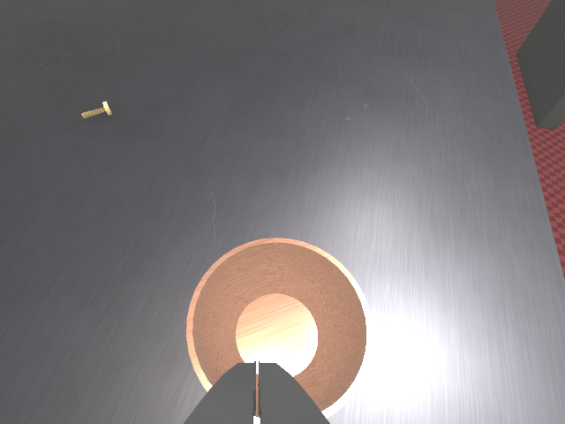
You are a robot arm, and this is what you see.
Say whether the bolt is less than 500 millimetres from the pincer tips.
yes
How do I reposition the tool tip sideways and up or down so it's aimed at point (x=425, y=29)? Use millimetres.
196 millimetres right, 250 millimetres up
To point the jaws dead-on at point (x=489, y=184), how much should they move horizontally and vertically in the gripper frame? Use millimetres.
178 millimetres right, 73 millimetres up
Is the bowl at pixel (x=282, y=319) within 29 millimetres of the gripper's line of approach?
yes
